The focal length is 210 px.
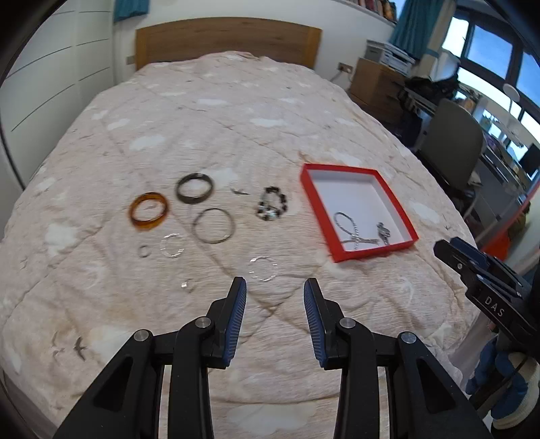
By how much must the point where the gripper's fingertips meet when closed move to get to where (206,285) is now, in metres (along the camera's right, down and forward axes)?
(-0.095, 0.043, 0.143)

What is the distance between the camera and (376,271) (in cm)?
31.5

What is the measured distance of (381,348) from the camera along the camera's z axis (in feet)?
0.199

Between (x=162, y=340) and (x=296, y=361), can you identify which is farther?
(x=296, y=361)

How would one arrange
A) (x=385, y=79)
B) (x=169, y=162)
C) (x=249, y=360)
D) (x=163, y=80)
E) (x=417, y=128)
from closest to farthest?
(x=249, y=360)
(x=169, y=162)
(x=163, y=80)
(x=385, y=79)
(x=417, y=128)

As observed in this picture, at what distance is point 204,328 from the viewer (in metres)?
0.072

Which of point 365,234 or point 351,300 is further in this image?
point 365,234

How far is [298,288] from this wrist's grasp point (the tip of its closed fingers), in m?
0.167

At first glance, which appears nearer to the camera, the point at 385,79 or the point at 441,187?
the point at 441,187

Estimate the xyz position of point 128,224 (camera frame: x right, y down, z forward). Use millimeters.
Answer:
(-249, -10, 291)

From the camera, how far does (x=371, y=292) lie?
0.949ft

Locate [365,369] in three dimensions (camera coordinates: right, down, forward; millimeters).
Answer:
(29, 45, 51)

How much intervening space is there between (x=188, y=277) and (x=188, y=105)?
0.657m

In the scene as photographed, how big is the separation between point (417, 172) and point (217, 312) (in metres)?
0.747

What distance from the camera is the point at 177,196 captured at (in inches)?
13.60

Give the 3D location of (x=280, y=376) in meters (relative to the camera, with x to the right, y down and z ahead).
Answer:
(0.007, 0.177, 0.208)

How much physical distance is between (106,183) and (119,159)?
0.325 feet

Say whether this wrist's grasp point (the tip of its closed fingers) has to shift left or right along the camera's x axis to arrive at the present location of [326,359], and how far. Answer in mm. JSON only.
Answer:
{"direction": "right", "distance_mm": 18}

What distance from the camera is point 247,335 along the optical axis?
24.3cm

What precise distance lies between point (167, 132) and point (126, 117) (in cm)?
28.8

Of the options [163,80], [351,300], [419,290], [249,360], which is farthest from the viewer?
[163,80]

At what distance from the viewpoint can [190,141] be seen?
0.459 meters

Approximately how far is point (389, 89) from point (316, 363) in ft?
6.625

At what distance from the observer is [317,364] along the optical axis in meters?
0.219

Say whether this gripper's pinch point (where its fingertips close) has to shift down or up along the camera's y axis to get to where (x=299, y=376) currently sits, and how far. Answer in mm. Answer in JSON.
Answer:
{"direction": "down", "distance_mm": 144}

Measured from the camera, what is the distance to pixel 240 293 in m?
0.101

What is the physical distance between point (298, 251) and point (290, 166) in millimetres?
220
